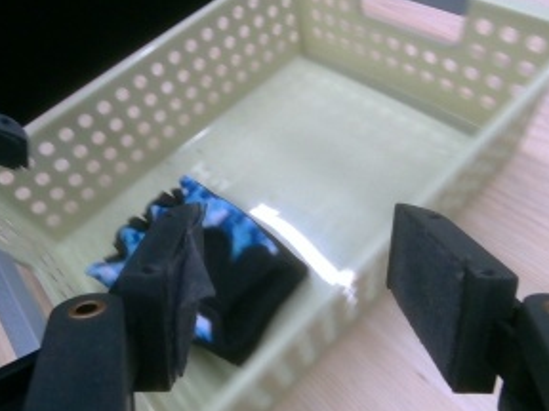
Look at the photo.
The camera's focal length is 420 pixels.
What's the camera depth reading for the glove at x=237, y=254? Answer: 9.3 inches.
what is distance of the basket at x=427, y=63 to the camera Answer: 11.1 inches.
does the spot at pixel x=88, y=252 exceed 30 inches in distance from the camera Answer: Nope.
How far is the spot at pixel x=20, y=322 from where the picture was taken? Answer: 6.8 inches.
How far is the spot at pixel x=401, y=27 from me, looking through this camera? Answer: 11.2 inches.
